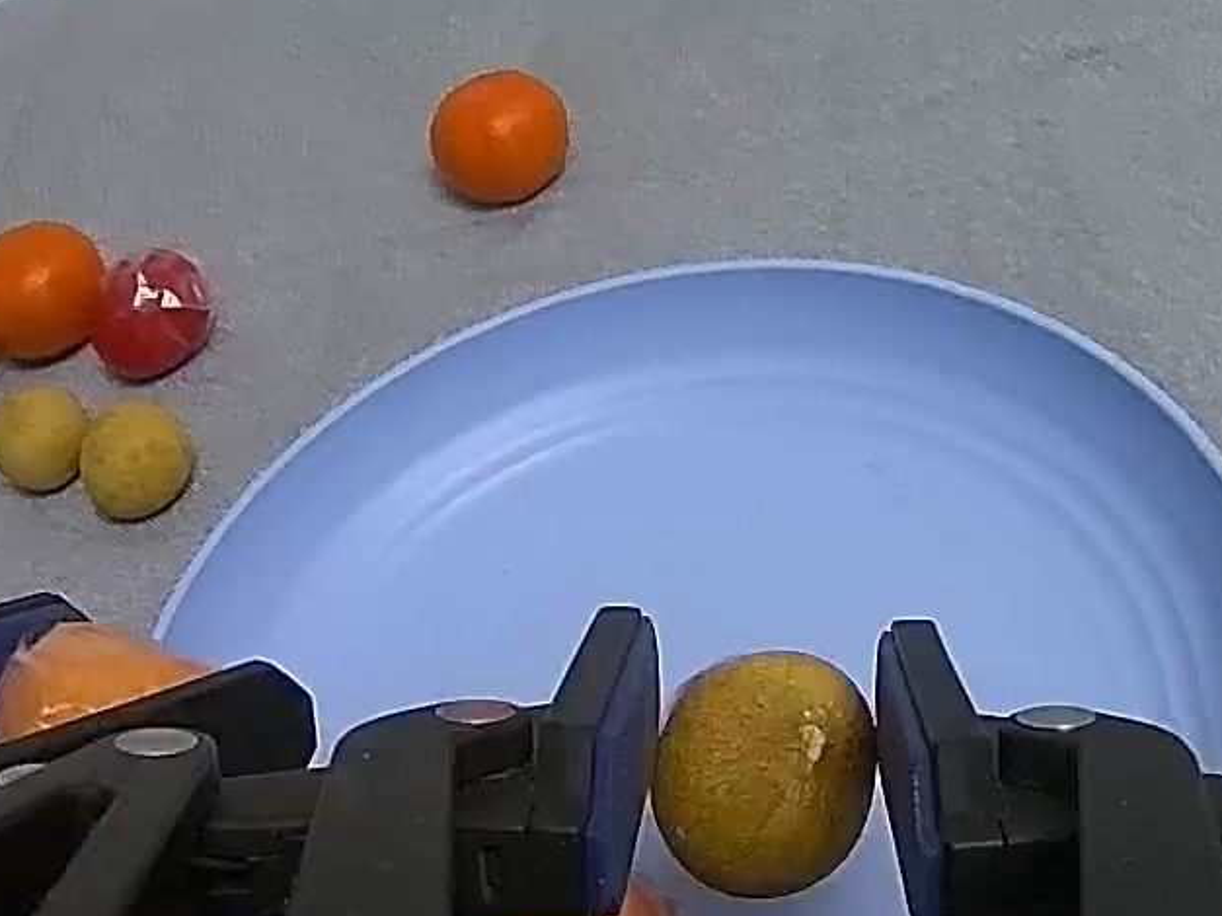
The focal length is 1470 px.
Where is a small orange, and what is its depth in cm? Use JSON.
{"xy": [496, 141], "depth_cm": 37.6}
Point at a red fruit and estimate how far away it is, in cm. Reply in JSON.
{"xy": [151, 326], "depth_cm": 34.0}
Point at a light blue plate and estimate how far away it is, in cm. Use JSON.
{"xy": [821, 458], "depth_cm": 28.7}
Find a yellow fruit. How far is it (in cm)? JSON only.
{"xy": [766, 739], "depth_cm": 13.5}
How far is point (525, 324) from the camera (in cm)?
29.9
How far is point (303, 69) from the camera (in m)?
0.450
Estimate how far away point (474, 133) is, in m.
0.377
